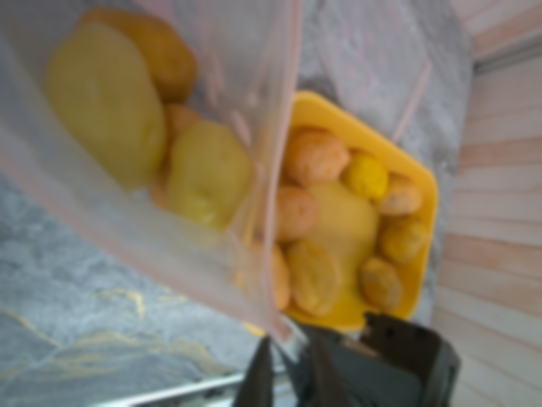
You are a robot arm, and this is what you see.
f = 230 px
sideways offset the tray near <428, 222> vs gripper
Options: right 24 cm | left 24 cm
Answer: right 24 cm
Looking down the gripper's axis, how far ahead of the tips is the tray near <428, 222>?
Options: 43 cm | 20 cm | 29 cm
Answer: 29 cm
